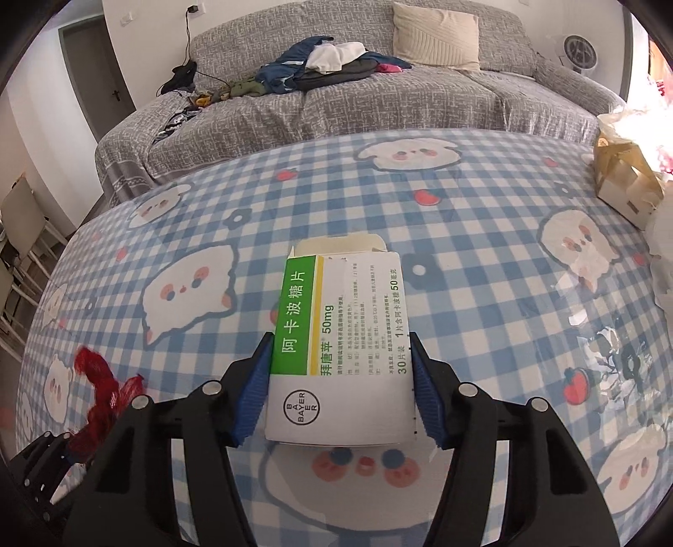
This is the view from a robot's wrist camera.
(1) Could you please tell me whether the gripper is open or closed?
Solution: The gripper is partly open, with its two fingers on either side of a medicine box.
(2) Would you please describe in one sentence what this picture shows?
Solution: A black gripper with blue pads reaches around a white and green medicine box on a table with a blue and white checked cover, with a grey sofa holding a pile of clothes in the background.
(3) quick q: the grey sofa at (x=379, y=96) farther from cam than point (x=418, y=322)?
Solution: yes
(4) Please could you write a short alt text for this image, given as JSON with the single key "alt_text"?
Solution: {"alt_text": "Gripper fingers around a white and green Bayer medicine box on a blue checked tablecloth, with a grey sofa behind the table."}
